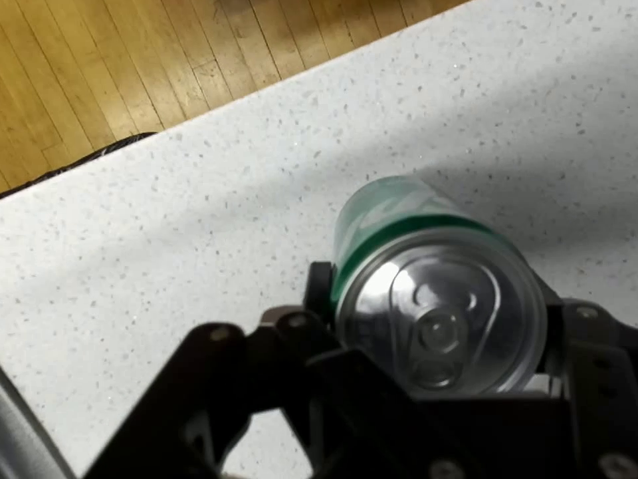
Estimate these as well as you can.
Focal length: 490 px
Prompt: Depth estimate for the sprite can seen at (437, 282), please. I need it in centimeters.
Response: about 12.7 cm

Prompt: What's the distance from my viewpoint to pixel (101, 330), in centimeters?
Response: about 28.3 cm

Prompt: Could you estimate how far pixel (603, 167) is from the camera, in centimeters?
Response: about 25.1 cm

Prompt: Roughly how much farther back than pixel (436, 254) is pixel (462, 128), in centimeters?
Response: about 12.0 cm

Prompt: From where this photo was taken, how far away is pixel (623, 378), in centimeters?
Response: about 9.2 cm

